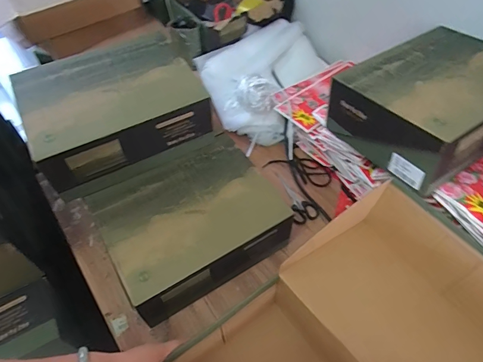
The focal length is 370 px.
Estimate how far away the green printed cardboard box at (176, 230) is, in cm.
74.0
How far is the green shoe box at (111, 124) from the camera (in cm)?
75.4
